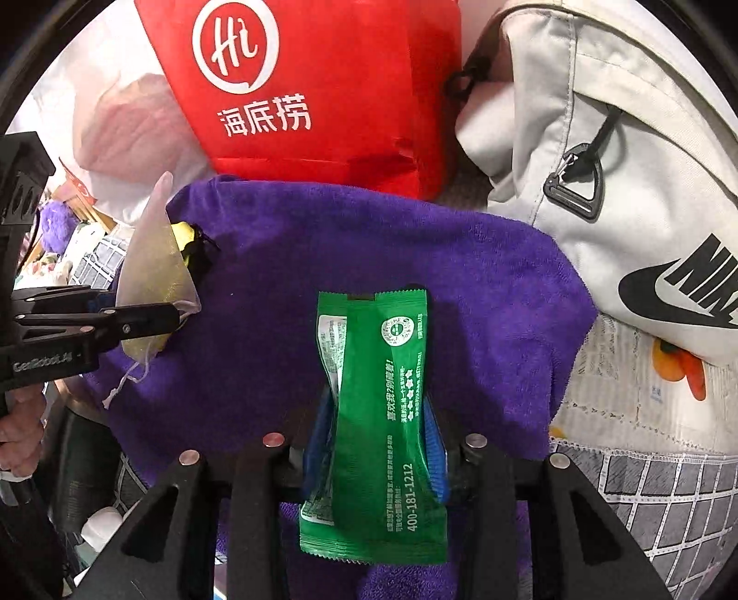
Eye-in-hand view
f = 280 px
<question>Of the spot at [433, 343] and the spot at [284, 232], which one is farther from the camera?</question>
<answer>spot at [284, 232]</answer>
<question>Say the depth of the spot at [397, 174]. [mm] No need to be exact. Digits only.</question>
<answer>162</answer>
<question>Estimate the distance from the camera to the spot at [614, 326]. [mm] No need to be exact. Digits only.</question>
<answer>142</answer>
<question>From this vantage point, how far off is the spot at [419, 141], in mm? No need to be exact. Digits only.</question>
<answer>143</answer>
<question>Estimate the real-world distance between the spot at [419, 141] and the spot at [615, 328]. [mm] No need to be exact. Digits only.</question>
<answer>176</answer>
<question>I'm wondering how far the spot at [433, 343] is from the spot at [614, 326]. [mm] No need to be exact. Digits only.</question>
<answer>133</answer>
<question>From where this photo was taken, how far away is the spot at [480, 377], in mm? No need to be exact. Digits only.</question>
<answer>128</answer>
